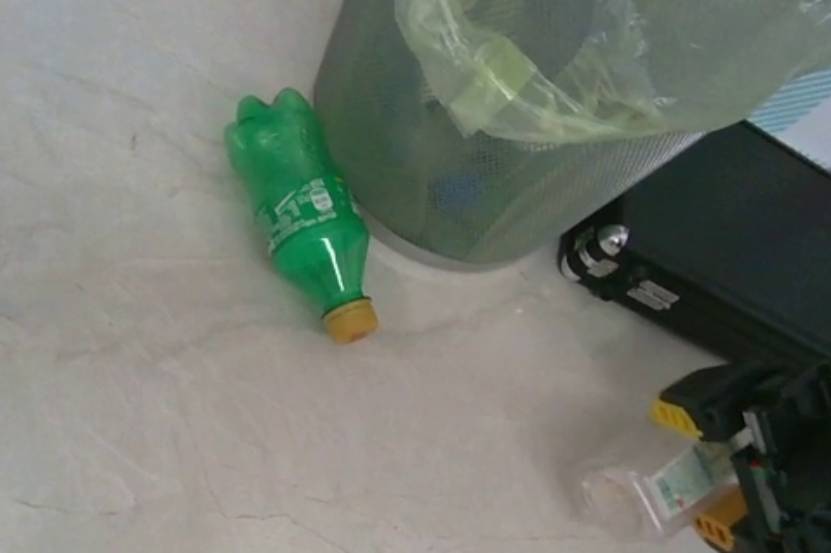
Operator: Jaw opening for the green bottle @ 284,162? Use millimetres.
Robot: 53 millimetres.
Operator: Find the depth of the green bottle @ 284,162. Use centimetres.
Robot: 40.5 centimetres.
